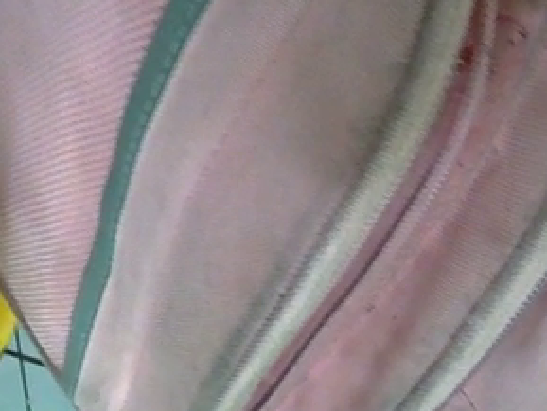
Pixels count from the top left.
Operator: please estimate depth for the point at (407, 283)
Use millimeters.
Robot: 160 millimeters
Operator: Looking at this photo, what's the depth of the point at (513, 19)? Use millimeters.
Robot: 128 millimeters
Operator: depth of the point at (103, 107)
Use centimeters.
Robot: 18.1 centimeters
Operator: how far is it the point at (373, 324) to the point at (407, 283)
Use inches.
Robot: 0.6 inches
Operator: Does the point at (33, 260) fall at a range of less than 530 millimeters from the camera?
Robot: Yep
